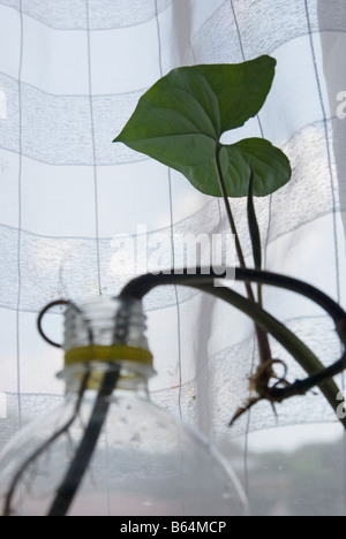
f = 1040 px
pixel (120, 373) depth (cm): 33.0
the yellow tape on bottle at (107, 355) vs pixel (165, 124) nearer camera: yellow tape on bottle at (107, 355)
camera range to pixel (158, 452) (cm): 33.5
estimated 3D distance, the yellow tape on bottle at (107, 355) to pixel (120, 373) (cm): 1.0
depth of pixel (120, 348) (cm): 32.3
